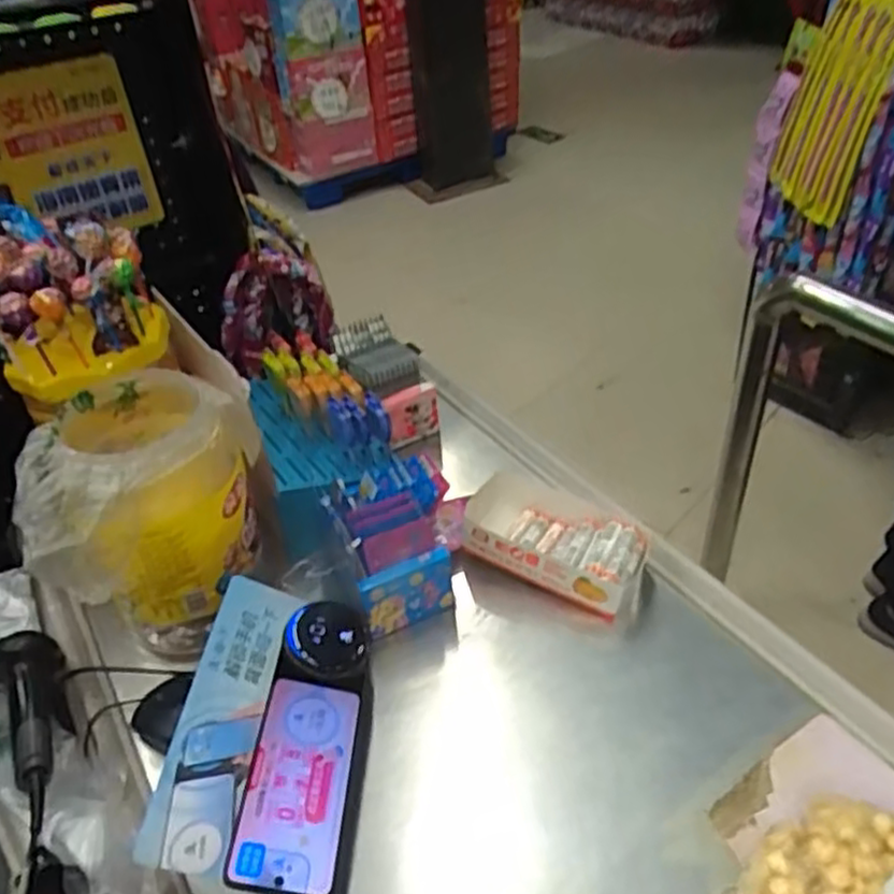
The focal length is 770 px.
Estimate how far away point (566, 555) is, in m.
0.738
